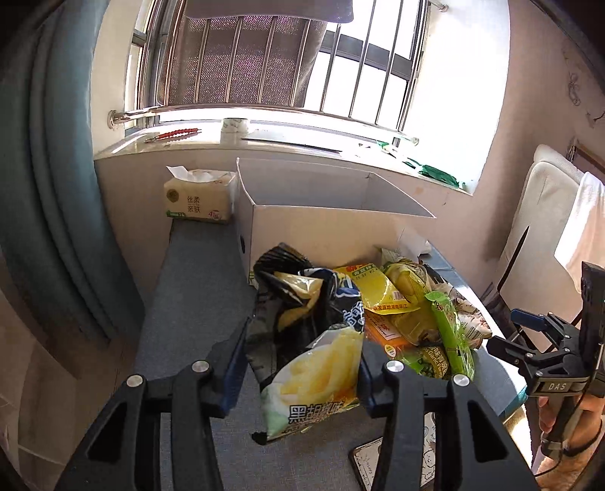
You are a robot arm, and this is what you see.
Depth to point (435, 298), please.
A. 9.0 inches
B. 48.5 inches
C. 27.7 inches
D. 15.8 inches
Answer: A.
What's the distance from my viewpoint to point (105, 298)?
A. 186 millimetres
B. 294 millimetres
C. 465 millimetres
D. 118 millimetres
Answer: C.
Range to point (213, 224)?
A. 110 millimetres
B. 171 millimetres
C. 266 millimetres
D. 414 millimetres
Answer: D.
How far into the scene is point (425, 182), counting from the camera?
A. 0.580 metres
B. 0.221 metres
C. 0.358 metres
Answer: A.
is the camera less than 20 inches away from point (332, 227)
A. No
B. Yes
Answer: B.
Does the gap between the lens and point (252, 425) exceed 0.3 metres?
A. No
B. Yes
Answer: A.
